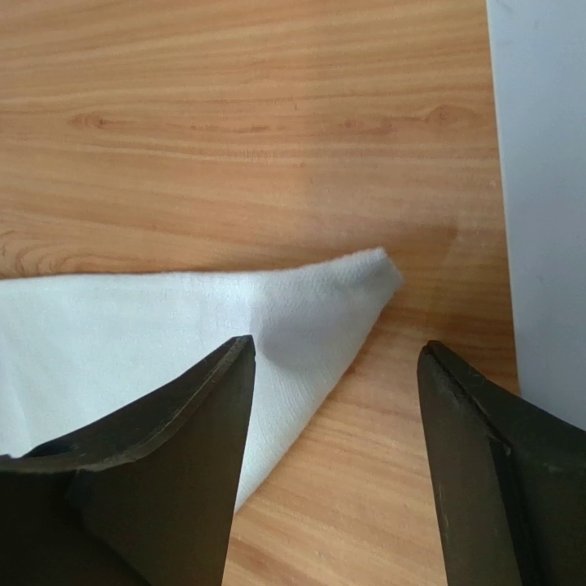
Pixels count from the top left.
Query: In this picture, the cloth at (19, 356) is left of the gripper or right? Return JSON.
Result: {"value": "left"}
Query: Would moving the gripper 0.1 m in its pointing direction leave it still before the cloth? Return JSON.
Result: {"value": false}
